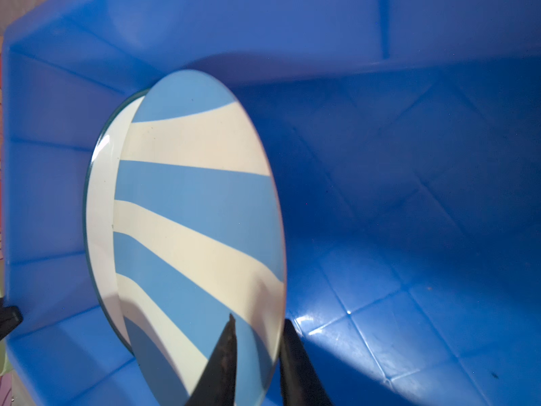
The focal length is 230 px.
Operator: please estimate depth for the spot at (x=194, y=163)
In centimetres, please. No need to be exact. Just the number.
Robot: 13
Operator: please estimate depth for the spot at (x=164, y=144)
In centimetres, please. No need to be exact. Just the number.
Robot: 15
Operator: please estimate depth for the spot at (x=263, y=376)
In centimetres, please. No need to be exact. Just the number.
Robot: 9
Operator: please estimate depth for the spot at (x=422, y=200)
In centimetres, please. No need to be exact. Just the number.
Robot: 12
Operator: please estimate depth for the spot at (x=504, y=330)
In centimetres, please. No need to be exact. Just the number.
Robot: 11
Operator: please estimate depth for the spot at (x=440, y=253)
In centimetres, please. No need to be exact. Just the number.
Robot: 12
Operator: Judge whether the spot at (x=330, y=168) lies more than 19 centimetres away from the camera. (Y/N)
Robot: N
